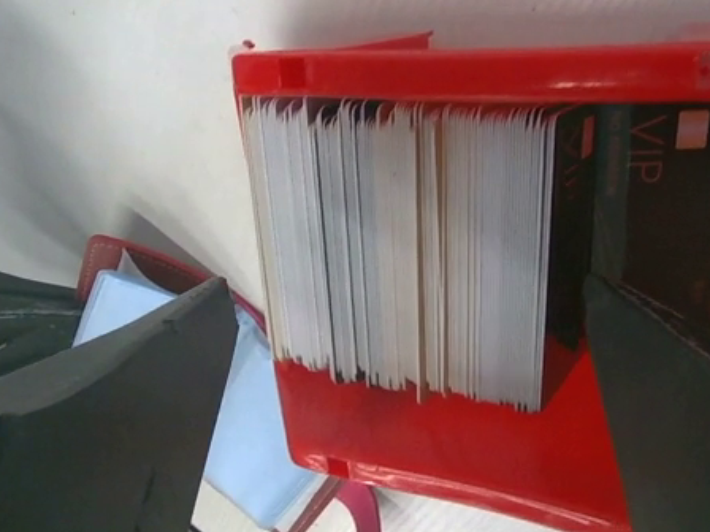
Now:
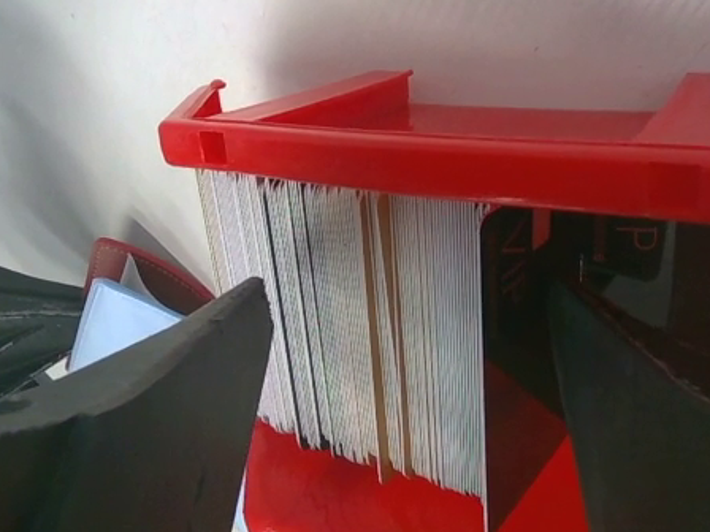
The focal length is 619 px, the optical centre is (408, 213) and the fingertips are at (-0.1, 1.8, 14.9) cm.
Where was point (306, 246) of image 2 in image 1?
[355, 171]
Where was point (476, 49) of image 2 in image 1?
[480, 12]
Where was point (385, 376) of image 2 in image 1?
[430, 297]
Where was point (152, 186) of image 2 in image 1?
[155, 174]
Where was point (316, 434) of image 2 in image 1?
[352, 367]
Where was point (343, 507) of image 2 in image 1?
[375, 433]
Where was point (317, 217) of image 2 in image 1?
[370, 143]
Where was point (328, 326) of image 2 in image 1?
[373, 257]
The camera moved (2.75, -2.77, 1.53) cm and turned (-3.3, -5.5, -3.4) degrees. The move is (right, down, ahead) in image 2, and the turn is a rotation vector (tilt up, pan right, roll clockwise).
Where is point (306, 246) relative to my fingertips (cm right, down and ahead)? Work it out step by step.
In image 1: (355, 171)
Lens distortion: small
Corrected for the turn = (355, 171) rotated by (3.3, 5.5, 3.4) degrees = (418, 134)
Disparity in x = 418 - 306 = 112 px
Pixels from centre = 418 - 408 = 10 px
Depth = (focal length × move right - pixels from centre × move ahead) / disparity = (619 × 2.75 - 10 × 1.53) / 112 = (1702.25 - 15.3) / 112 = 1686.95 / 112 = 15.1 cm
Right of the camera = (x - centre x) × depth / focal length = (306 - 408) × 15.1 / 619 = -2.5 cm
Down from the camera = (y - centre y) × depth / focal length = (246 - 213) × 15.1 / 619 = 0.8 cm
From the fingertips = (right, down, depth) - fingertips = (-2.5, 0.8, 15.1) - (-0.1, 1.8, 14.9) = (-2.4, -1.0, 0.2) cm
Would closing now pinch that exact spot? maybe
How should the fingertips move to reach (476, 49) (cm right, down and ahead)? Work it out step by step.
In image 1: (480, 12)
Lens distortion: small
Corrected for the turn = (480, 12) rotated by (3.3, 5.5, 3.4) degrees = (557, -25)
Disparity in x = 557 - 476 = 81 px
Pixels from centre = 557 - 408 = 149 px
Depth = (focal length × move right - pixels from centre × move ahead) / disparity = (619 × 2.75 - 149 × 1.53) / 81 = (1702.25 - 227.97) / 81 = 1474.28 / 81 = 18.2 cm
Right of the camera = (x - centre x) × depth / focal length = (476 - 408) × 18.2 / 619 = 2.0 cm
Down from the camera = (y - centre y) × depth / focal length = (49 - 213) × 18.2 / 619 = -4.8 cm
From the fingertips = (right, down, depth) - fingertips = (2.0, -4.8, 18.2) - (-0.1, 1.8, 14.9) = (2.1, -6.6, 3.3) cm
Would closing now pinch that exact spot? no
